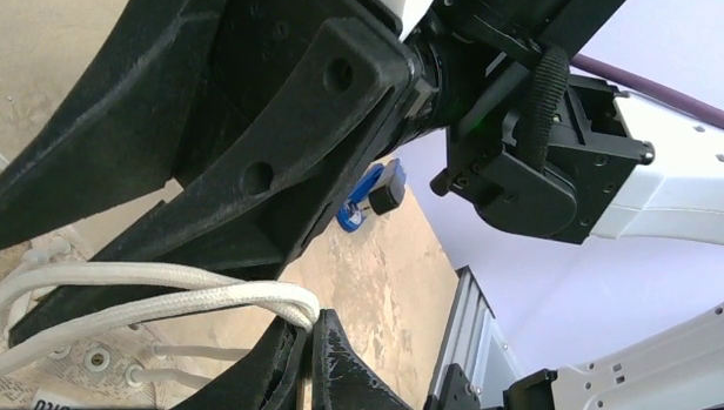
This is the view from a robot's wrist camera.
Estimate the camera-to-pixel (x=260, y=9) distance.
14.5 cm.
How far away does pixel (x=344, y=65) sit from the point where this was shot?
12.3 cm.
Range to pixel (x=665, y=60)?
60.7 cm.
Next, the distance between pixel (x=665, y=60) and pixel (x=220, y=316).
57.4 cm.
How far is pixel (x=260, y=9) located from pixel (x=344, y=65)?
3.9 cm.
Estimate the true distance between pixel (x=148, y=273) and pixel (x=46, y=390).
10.3 cm.
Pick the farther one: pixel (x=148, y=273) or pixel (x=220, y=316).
Pixel (x=220, y=316).
